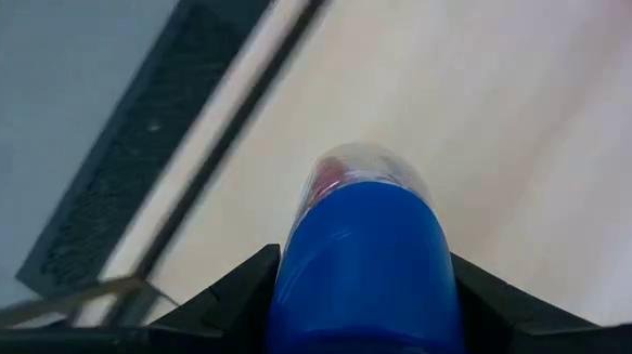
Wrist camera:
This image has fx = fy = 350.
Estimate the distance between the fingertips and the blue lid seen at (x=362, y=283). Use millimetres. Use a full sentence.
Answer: Distance from the claw tips to the blue lid seen at (x=362, y=283) is estimated at 41 mm.
